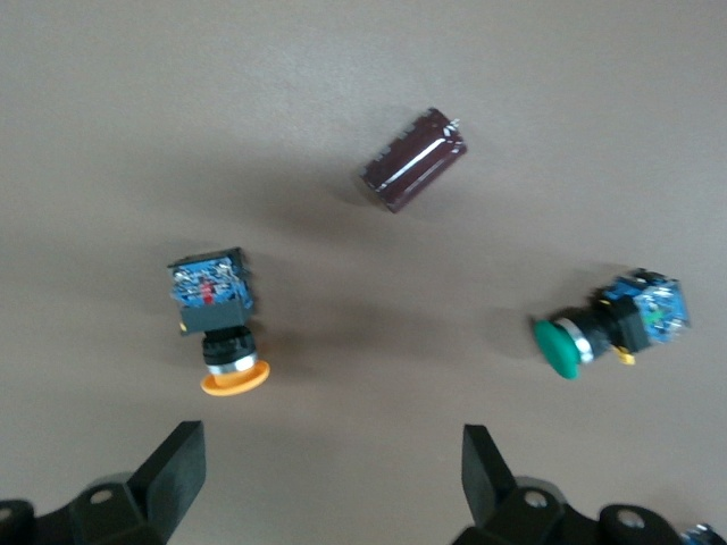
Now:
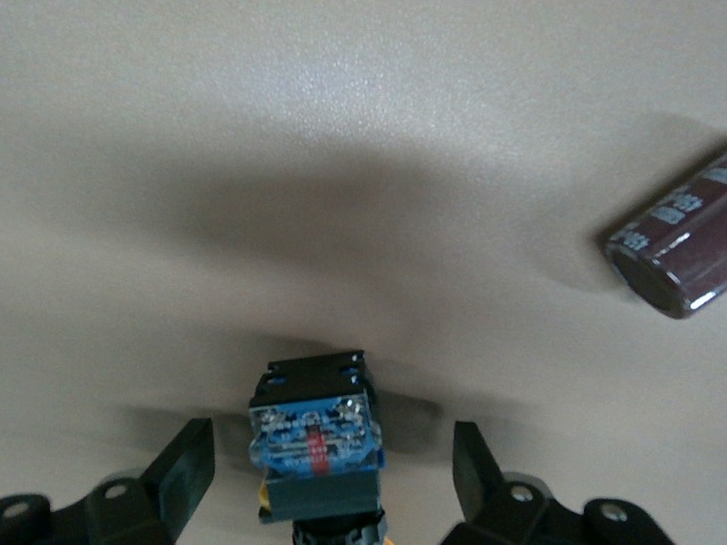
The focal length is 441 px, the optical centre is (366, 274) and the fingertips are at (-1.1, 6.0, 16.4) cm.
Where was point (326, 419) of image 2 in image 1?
[208, 272]
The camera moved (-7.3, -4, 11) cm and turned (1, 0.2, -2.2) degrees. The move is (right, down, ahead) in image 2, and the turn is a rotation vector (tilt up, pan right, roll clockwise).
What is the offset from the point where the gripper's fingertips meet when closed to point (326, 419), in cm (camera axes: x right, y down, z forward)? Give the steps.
Same point in image 1: (208, 272)
Lens distortion: small
Without the rotation = (208, 272) rotated by (-1, -0.2, 2.2) degrees = (206, 274)
Shift in y = 274 - 419 = -145 px
Pixels from centre = 274 - 274 = 0 px
Depth = (focal length * move down - pixels from centre * move ahead) / shift = (441 * (-4) - 0 * 11) / (-145) = (-1764 - 0) / (-145) = -1764 / (-145) = 12.2 cm
Right of the camera = (x - centre x) * depth / focal length = (326 - 366) * 12.2 / 441 = -1.1 cm
Down from the camera = (y - centre y) * depth / focal length = (419 - 274) * 12.2 / 441 = 4.0 cm
From the fingertips = (right, down, depth) - fingertips = (-1.1, 4.0, 12.2) - (-1.1, 6.0, 16.4) = (0.0, -2.0, -4.2) cm
Between the fingers? no
